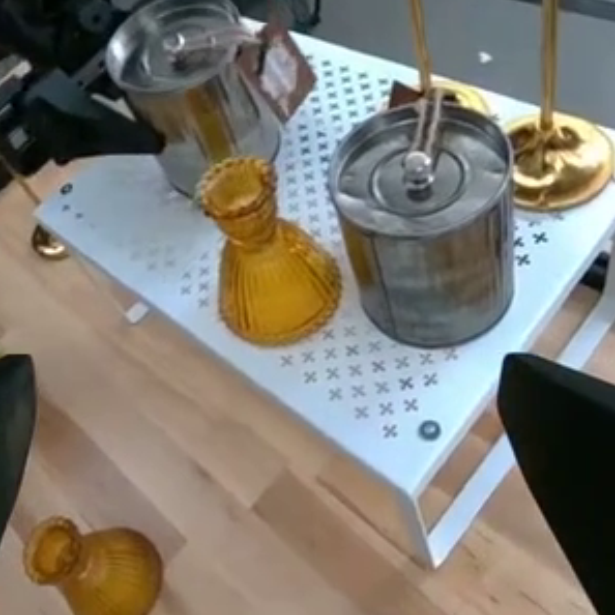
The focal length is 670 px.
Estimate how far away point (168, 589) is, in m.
0.455
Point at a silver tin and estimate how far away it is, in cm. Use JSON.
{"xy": [427, 241], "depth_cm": 26.6}
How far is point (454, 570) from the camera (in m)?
0.407
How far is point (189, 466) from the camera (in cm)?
50.1
